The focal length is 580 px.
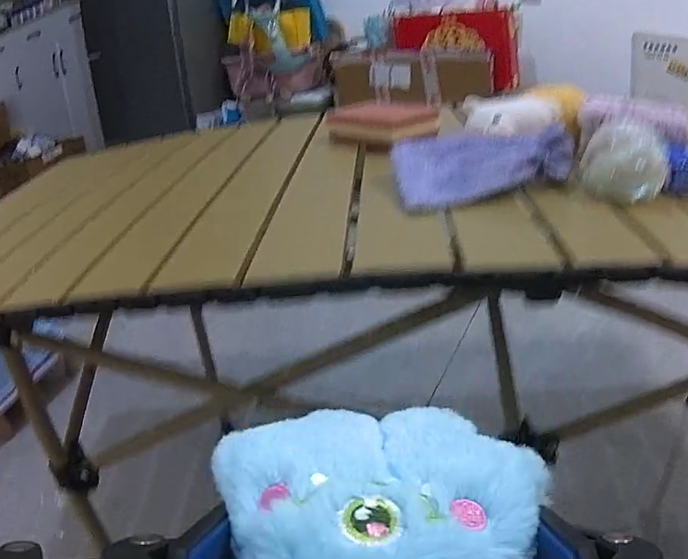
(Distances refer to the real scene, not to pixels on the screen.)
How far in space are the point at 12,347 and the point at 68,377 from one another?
876 mm

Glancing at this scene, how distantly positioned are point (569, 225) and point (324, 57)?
2081 mm

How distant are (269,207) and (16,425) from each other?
93.5 cm

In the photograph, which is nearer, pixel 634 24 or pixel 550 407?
pixel 550 407

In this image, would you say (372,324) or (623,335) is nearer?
(623,335)

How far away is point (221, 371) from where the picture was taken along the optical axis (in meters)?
1.13

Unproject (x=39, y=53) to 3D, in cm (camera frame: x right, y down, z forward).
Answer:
(-163.9, -127.8, 267.0)

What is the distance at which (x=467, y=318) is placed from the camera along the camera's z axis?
47.36 inches

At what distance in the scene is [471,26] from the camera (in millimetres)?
1705

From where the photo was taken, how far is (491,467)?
126 millimetres

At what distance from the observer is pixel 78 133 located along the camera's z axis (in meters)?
2.79

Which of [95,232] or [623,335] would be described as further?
[623,335]

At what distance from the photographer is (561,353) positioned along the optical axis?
3.449 ft

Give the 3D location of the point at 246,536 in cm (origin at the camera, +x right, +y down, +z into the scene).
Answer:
(-2.2, 5.4, 11.4)

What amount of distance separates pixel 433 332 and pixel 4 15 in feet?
10.44

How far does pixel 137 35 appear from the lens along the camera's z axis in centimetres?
210.3

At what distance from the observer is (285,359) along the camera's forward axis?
45.04 inches
